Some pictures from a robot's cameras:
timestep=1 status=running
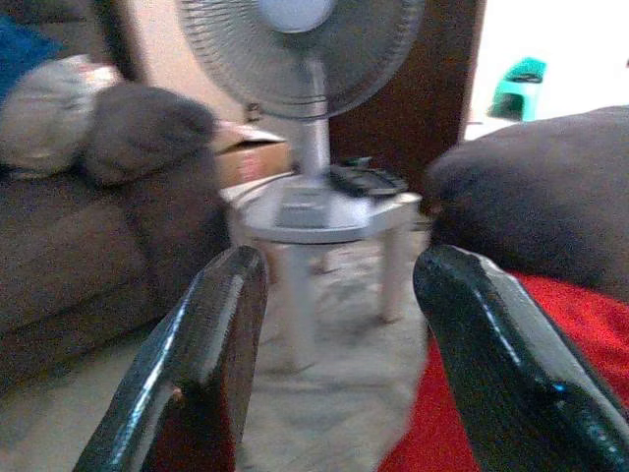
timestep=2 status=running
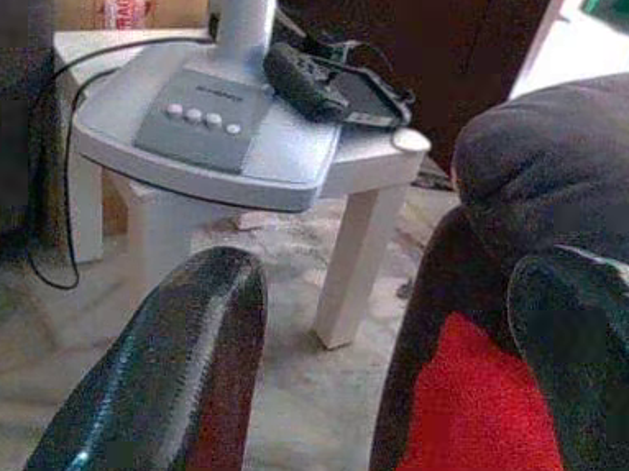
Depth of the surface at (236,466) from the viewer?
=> 8.4 cm
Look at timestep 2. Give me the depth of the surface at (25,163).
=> 83.4 cm
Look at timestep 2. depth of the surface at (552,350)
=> 9.2 cm
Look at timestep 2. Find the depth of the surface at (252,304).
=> 9.3 cm
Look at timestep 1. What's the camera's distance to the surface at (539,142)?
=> 47.5 cm
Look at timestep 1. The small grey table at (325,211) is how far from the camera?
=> 75.0 cm
